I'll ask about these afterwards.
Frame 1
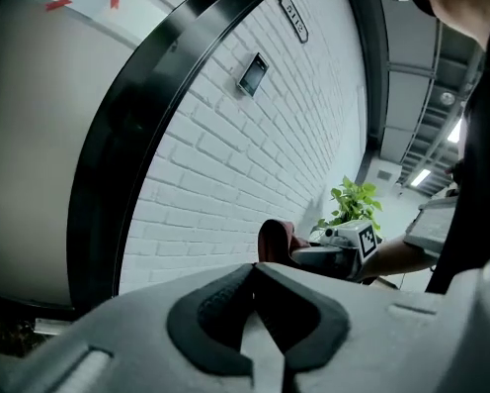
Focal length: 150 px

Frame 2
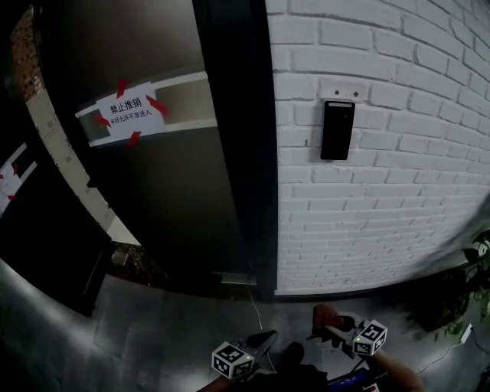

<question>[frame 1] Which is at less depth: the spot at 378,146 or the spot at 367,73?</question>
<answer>the spot at 367,73</answer>
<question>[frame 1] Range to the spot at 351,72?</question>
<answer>1122 mm</answer>
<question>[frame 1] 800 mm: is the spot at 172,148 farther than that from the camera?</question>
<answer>nope</answer>
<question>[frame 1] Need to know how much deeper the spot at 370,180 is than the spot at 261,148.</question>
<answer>2564 mm</answer>
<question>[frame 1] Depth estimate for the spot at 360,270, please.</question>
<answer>217 mm</answer>
